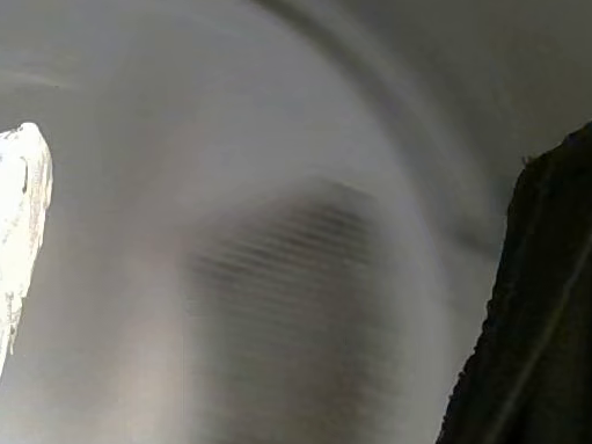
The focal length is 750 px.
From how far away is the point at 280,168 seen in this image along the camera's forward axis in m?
0.581

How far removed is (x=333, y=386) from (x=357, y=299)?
7.2 cm

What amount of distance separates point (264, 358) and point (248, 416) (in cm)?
4.6

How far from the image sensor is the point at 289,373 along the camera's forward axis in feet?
1.973

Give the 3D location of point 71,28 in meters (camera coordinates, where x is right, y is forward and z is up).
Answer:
(-0.166, 0.538, 0.143)

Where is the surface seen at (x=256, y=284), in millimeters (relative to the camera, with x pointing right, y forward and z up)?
(-32, 594, -48)

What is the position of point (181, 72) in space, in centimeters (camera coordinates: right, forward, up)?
(-8.8, 55.8, 11.3)

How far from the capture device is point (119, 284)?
573mm

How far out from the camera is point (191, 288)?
585 mm

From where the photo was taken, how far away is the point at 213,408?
23.11 inches

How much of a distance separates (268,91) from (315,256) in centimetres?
13.5

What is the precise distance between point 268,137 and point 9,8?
21.1cm

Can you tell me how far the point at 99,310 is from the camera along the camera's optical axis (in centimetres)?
56.8

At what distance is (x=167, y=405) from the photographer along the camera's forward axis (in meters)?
0.578

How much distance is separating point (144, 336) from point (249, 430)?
0.110 m

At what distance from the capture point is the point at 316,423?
60.7 cm

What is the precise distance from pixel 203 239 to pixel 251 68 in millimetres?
136

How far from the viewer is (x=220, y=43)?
55.8cm
